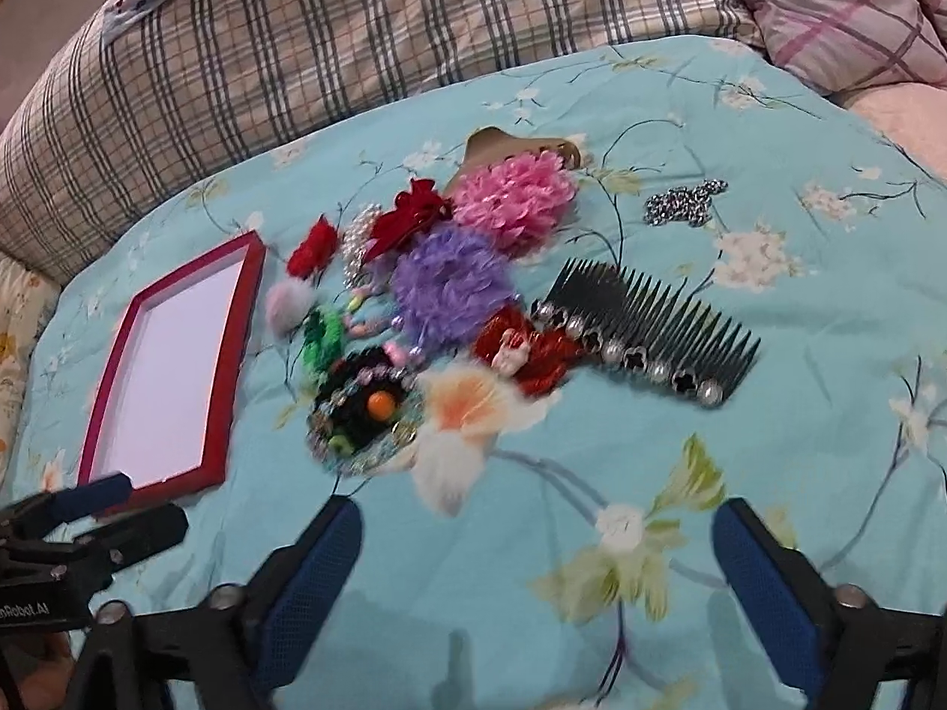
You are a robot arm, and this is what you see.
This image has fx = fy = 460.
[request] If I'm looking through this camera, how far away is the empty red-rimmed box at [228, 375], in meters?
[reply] Somewhere near 0.316 m.
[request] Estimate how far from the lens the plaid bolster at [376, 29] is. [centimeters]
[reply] Depth: 44.5 cm.
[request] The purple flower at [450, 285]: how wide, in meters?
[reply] About 0.074 m.
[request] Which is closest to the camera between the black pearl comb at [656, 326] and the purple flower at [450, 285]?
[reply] Pretty sure it's the black pearl comb.
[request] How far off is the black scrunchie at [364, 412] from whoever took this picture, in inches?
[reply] About 9.2 in from the camera.
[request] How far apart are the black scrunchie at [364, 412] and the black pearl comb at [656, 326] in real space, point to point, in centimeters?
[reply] Somewhere around 15.7 cm.
